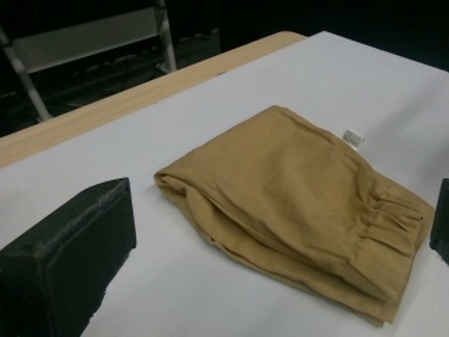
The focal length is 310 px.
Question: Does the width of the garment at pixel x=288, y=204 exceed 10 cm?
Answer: yes

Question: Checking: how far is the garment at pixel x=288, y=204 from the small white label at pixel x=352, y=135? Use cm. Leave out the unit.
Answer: 11.3

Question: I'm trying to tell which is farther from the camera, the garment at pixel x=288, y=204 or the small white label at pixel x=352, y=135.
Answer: small white label

